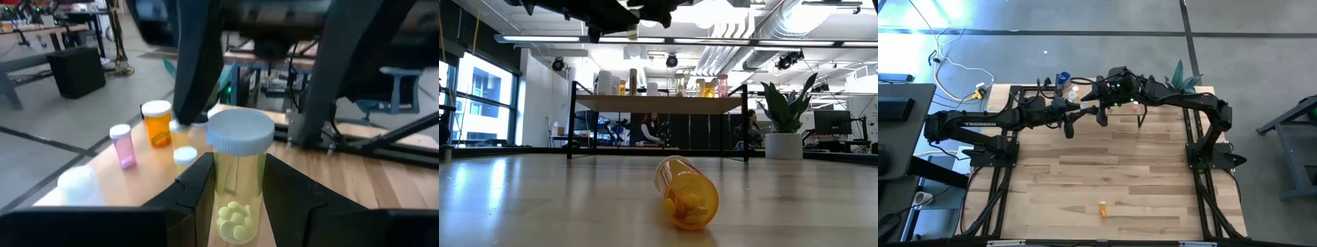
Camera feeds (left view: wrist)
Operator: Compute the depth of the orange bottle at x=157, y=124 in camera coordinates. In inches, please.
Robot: 13.9 inches.
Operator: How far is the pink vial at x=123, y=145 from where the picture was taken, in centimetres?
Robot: 30.3 centimetres.
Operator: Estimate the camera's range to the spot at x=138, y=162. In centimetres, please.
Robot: 33.4 centimetres.
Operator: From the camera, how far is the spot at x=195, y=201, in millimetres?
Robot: 61 millimetres.
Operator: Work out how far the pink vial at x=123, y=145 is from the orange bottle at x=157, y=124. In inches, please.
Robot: 2.6 inches.
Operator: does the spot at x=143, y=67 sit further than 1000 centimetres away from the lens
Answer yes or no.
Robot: No.
